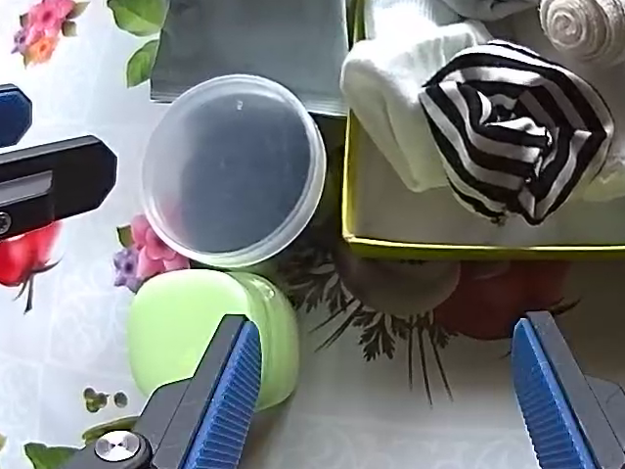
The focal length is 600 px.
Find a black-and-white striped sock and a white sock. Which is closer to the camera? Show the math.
Black-and-white striped sock: at (521, 131), depth ≈ 19.8 cm
White sock: at (413, 34), depth ≈ 22.4 cm
Comparison: 19.8 < 22.4
Closer to the camera: black-and-white striped sock
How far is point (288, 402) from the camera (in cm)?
23.8
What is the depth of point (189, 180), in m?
0.215
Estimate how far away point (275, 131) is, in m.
0.214
